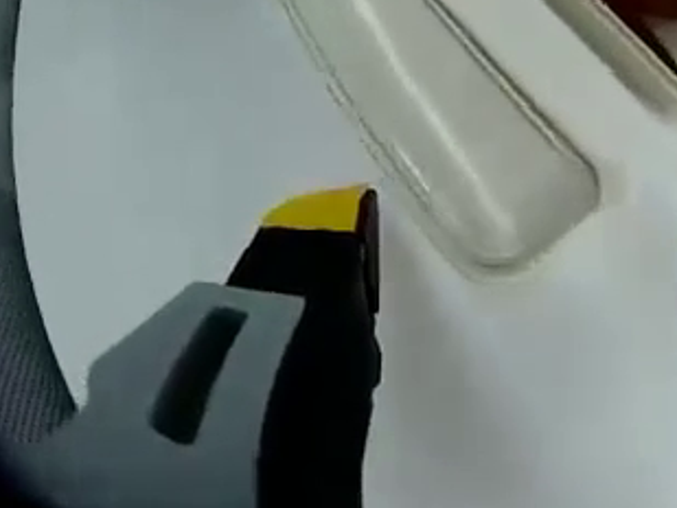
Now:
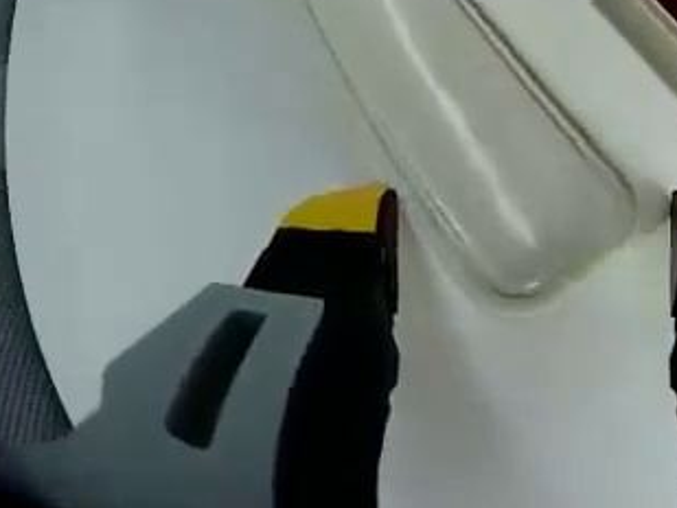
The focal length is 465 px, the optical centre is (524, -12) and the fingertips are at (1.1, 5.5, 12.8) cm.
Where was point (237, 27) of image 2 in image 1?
[232, 39]
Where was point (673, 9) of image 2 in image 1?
[622, 13]
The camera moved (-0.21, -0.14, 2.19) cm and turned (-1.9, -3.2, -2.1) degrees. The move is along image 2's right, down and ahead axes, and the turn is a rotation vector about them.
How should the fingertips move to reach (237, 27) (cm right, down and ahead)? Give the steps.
Match in image 1: (232, 39)
Lens distortion: too large to triangulate
Depth: about 15.6 cm
Right of the camera: about -11.2 cm
Down from the camera: about 1.5 cm
Offset = (right, down, depth) - fingertips = (-11.2, 1.5, 15.6) - (1.1, 5.5, 12.8) = (-12.3, -4.0, 2.8) cm
Between the fingers? no
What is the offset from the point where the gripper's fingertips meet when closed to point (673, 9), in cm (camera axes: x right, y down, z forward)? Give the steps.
Match in image 1: (622, 13)
Lens distortion: too large to triangulate
Depth: about 14.9 cm
Right of the camera: about 5.0 cm
Down from the camera: about 0.7 cm
Offset = (right, down, depth) - fingertips = (5.0, 0.7, 14.9) - (1.1, 5.5, 12.8) = (3.9, -4.8, 2.1) cm
Between the fingers? no
